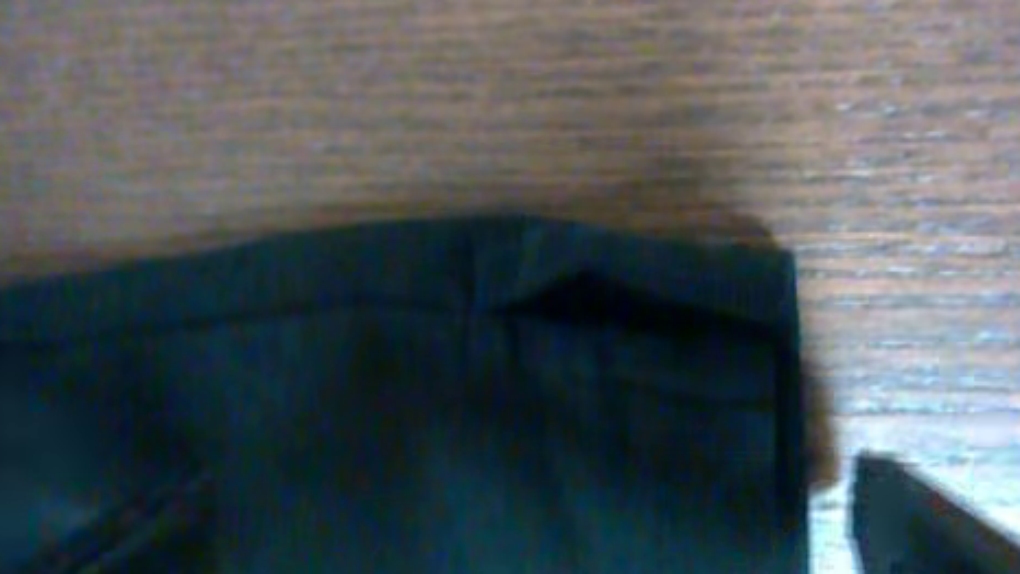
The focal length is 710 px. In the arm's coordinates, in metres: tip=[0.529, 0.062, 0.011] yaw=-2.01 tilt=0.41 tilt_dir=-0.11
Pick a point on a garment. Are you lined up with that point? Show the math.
Garment: pixel (478, 399)
Spot straight below the gripper: (525, 465)
Offset right in the image ≈ -0.008 m
Offset up in the image ≈ 0.010 m
Image right, in the arm's axes = (cos(yaw), sin(yaw)) = (cos(-2.01), sin(-2.01)) = (-0.425, -0.905)
Image up, in the arm's axes = (-sin(yaw), cos(yaw)) = (0.905, -0.425)
Move = offset right · image right + offset up · image up = -0.008 · (-0.425, -0.905) + 0.010 · (0.905, -0.425) = (0.012, 0.003) m
Goal = tip + move = (0.529, 0.062) + (0.012, 0.003) = (0.541, 0.065) m
Distance to move = √(0.012² + 0.003²) = 0.012 m
Lined up (within 0.02 m)? 0.012 < 0.02, so yes
